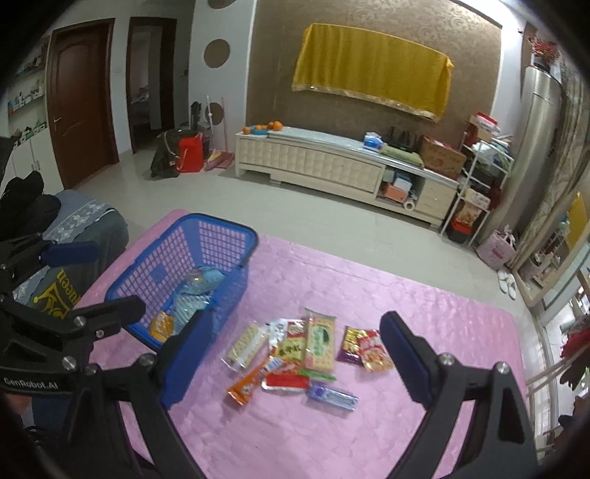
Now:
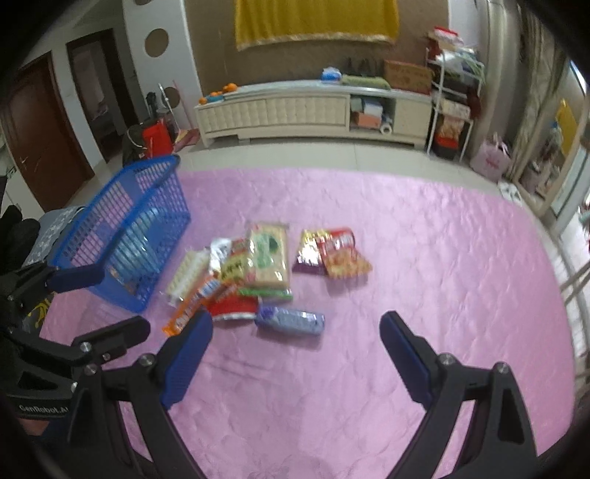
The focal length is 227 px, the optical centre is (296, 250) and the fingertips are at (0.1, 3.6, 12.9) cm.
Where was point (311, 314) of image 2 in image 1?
[349, 395]
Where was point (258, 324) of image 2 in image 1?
[309, 397]
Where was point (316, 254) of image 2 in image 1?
[355, 348]
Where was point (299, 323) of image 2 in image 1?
[340, 401]
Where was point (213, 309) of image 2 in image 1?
[271, 379]
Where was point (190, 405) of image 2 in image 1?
[244, 449]
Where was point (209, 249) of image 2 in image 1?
[269, 326]
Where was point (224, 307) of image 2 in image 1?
[282, 380]
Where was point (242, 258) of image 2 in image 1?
[300, 342]
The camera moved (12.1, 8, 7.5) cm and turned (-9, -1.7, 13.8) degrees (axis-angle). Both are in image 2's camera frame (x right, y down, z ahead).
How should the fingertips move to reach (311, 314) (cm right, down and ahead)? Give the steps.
In image 1: (349, 395)
Lens distortion: too large to triangulate
Depth ~ 24.7 cm
Right of the camera ~ 1.7 cm
Down from the camera ~ 7.1 cm
Offset = (right, down, depth) - fingertips = (1.7, 7.1, 24.7) - (0.1, 3.6, 12.9) = (1.6, 3.5, 11.8) cm
Between the fingers? no
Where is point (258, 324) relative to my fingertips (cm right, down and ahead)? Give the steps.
In image 1: (309, 397)
Lens distortion: too large to triangulate
Depth ~ 24.5 cm
Right of the camera ~ -4.3 cm
Down from the camera ~ 8.3 cm
Offset = (right, down, depth) - fingertips = (-4.3, 8.3, 24.5) - (0.1, 3.6, 12.9) = (-4.4, 4.7, 11.6) cm
Between the fingers? no
